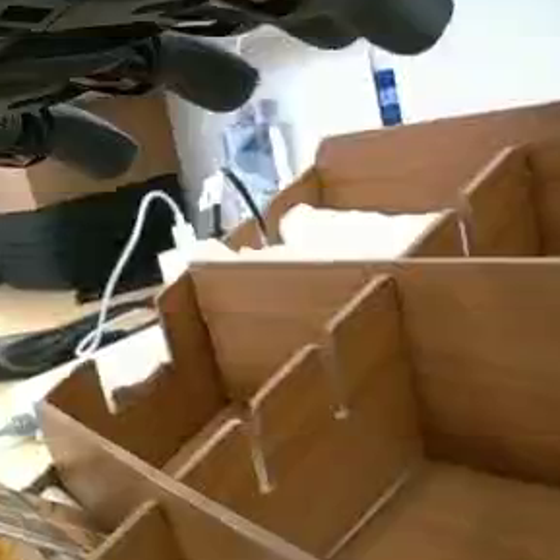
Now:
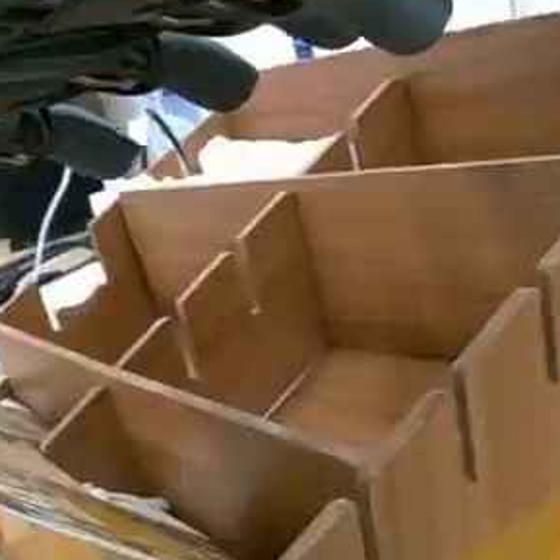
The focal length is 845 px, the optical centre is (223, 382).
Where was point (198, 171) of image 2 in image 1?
[279, 242]
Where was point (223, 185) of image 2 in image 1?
[310, 262]
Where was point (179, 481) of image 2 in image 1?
out of view
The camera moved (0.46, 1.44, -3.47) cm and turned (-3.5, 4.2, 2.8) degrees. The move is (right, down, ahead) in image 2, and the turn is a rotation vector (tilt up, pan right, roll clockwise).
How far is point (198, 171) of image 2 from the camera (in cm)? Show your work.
Match in image 1: (279, 242)
Lens distortion: small
Without the rotation = (279, 242) rotated by (3.5, -4.2, -2.8) degrees = (209, 188)
Disparity in y = 188 − 171 = 17 px
Pixels from centre = 188 − 382 = -194 px
Depth = (focal length × move down − pixels from centre × move ahead) ÷ disparity = (845 × 1.44 − (-194) × (-3.47)) ÷ 17 = (1216.8 − 673.18) ÷ 17 = 543.62 ÷ 17 = 32.0 cm
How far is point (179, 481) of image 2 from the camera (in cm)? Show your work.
Match in image 1: out of view, so can't triangulate
Estimated depth ≈ 20.6 cm
